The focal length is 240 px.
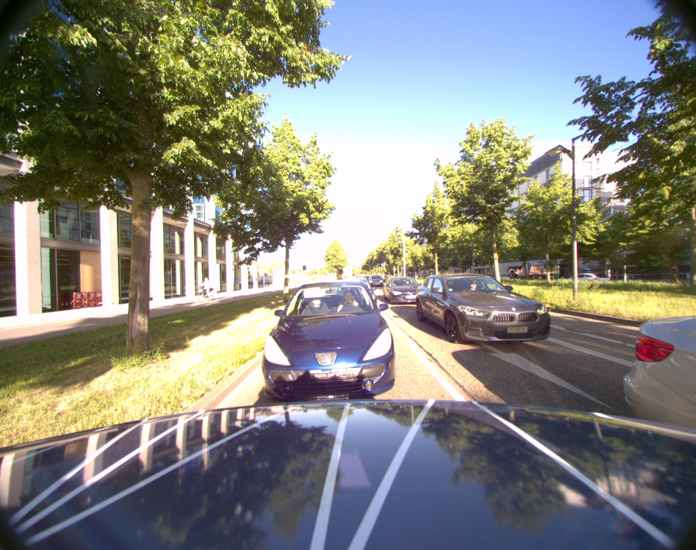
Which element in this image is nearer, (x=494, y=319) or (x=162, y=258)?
(x=494, y=319)

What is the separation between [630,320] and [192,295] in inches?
1064

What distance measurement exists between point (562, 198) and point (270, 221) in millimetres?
26932

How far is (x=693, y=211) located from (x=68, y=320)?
107 ft

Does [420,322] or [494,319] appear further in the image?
[420,322]

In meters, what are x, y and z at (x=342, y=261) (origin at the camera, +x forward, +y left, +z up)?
(53.03, 1.54, 3.60)

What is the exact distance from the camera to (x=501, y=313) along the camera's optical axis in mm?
4521

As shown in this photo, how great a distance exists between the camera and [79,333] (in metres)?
8.09

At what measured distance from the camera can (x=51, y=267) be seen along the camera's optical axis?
581 inches

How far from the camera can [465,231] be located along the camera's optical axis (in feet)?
140

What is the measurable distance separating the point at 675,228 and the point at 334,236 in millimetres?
46327

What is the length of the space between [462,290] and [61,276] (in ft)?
69.1

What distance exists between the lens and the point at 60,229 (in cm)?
1428

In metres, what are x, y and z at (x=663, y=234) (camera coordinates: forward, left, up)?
(22.96, -29.47, 4.01)

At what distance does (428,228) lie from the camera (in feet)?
83.4

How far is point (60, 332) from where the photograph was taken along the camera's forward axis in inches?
326

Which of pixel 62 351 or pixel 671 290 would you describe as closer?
pixel 62 351

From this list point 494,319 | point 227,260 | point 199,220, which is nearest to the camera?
point 494,319

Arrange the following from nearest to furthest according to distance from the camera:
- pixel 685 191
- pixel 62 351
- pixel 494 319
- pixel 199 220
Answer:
pixel 494 319, pixel 62 351, pixel 685 191, pixel 199 220

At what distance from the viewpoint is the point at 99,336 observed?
7.83 metres

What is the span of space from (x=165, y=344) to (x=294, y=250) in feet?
29.8

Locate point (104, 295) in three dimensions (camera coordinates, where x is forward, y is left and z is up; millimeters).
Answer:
(14697, 14725, -1051)

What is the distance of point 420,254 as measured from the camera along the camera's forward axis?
71.7 meters
